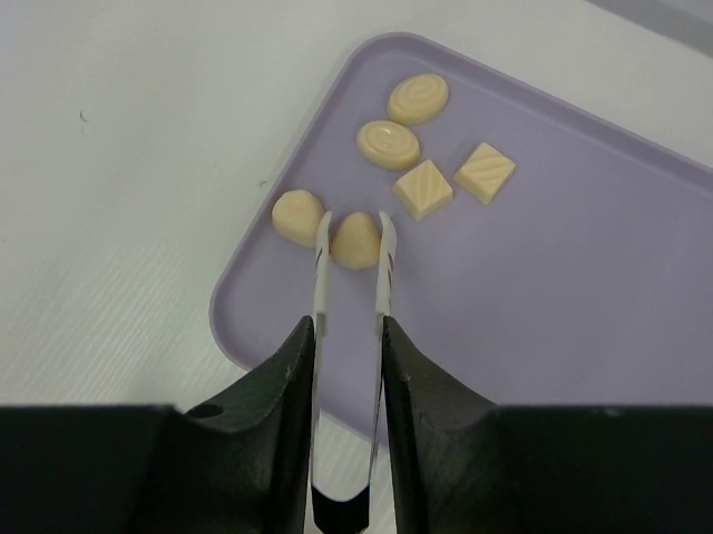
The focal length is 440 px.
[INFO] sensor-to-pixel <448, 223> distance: 0.256 m
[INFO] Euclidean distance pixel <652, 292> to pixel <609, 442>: 0.258 m
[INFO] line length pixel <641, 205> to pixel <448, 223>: 0.112 m
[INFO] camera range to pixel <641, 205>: 0.251 m
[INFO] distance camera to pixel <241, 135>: 0.274 m
